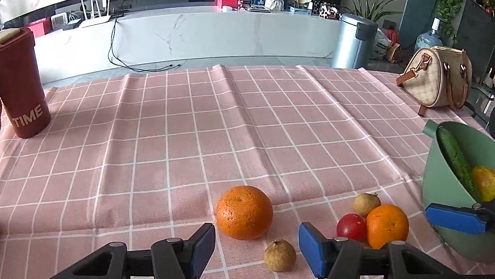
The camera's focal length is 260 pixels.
(1) A person facing the same way as the camera: which side of the orange @ [244, 209] is the cucumber on for them, left or right?
Solution: right
(2) If the cucumber were pushed sideways toward the image's nearest edge, would it go left or right?
Solution: right
(3) Which way should a virtual pan shift the view, right or left, so that the beige handbag drifts toward the edge?
Solution: left
(4) From the camera's viewpoint, should the beige handbag be moved right or left to close the sideways gap to the orange @ [244, 209]?
Solution: left
